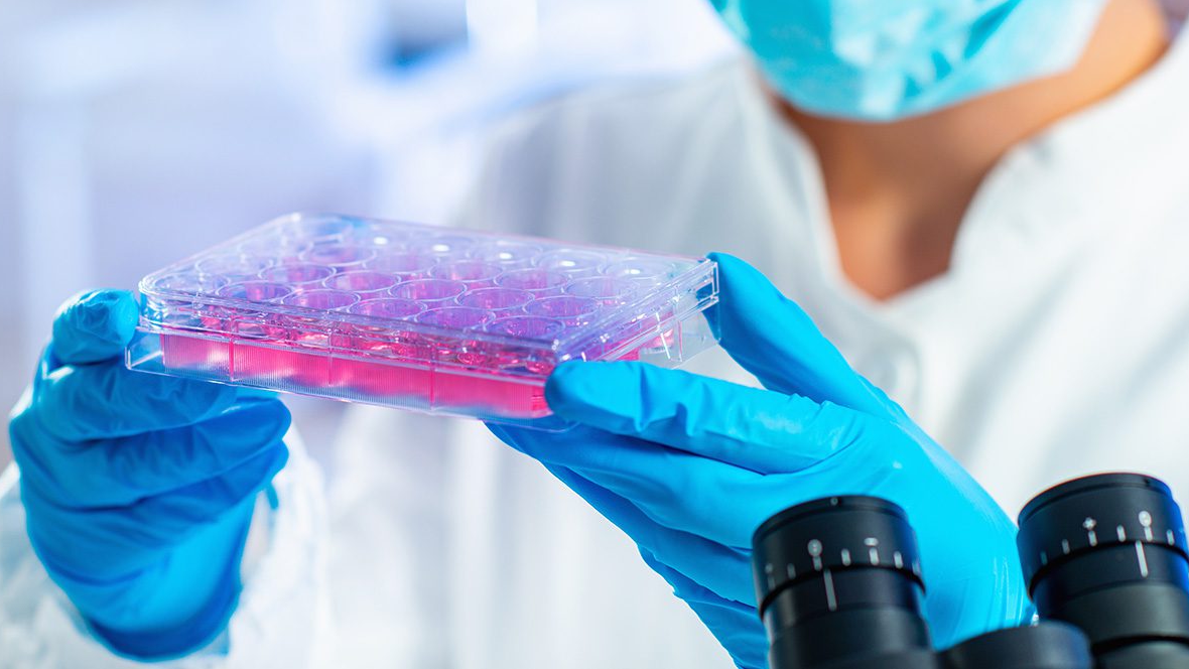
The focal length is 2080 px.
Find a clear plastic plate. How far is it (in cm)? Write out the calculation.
Pixel: (417, 314)
Endpoints: (141, 314), (703, 314)
Apparent span = 703 - 141 = 562 px
Physical span: about 13.9 cm
Distance from the camera = focal length * physical span / apparent span = 2080 * 13.9 / 562 = 51.4 cm
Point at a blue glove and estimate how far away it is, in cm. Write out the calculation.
Pixel: (139, 482)
Endpoints: (88, 291), (187, 651)
Apparent span = sqrt((187 - 88)^2 + (651 - 291)^2) = 373 px
Physical span: about 10.1 cm
Distance from the camera = focal length * physical span / apparent span = 2080 * 10.1 / 373 = 56.3 cm
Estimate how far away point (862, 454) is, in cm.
49.6
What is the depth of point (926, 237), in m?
0.684
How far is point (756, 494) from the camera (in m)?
0.490
